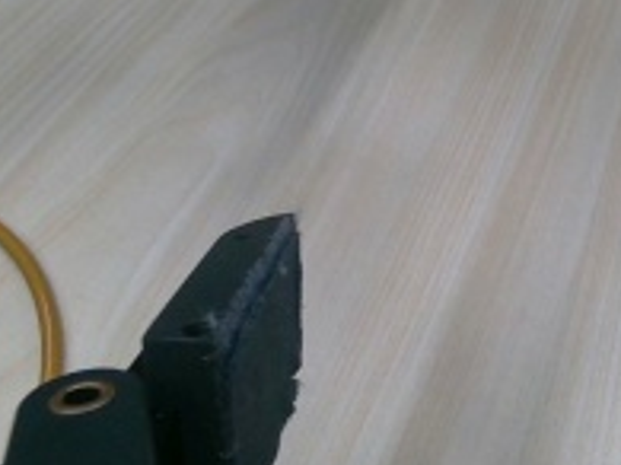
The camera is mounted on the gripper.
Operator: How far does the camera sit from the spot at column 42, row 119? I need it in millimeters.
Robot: 260 millimeters
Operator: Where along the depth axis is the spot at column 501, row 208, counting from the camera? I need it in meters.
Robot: 0.219 meters
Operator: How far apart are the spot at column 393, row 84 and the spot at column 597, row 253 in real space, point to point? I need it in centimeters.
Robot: 9.7 centimeters
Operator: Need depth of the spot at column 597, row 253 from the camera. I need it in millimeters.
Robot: 206 millimeters
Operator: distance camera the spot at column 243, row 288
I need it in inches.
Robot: 3.3 inches
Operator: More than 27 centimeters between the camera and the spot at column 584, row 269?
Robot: no
